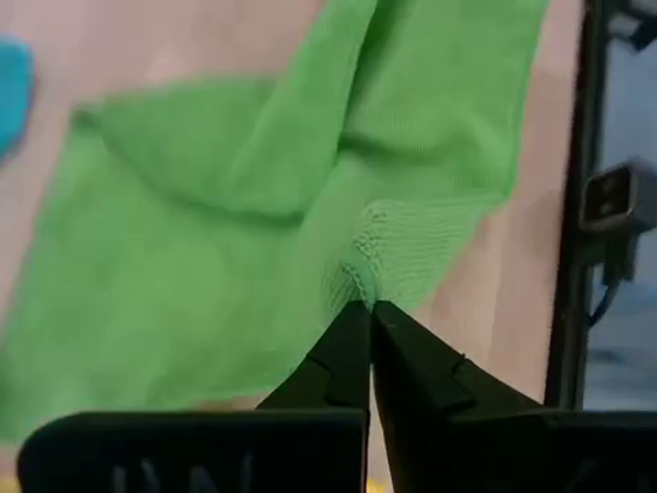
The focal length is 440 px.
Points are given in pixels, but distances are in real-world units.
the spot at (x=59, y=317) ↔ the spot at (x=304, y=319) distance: 142 millimeters
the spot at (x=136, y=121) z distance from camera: 285 millimeters
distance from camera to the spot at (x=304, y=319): 273 millimeters
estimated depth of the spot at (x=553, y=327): 329 millimeters
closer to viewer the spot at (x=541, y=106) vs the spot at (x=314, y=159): the spot at (x=314, y=159)
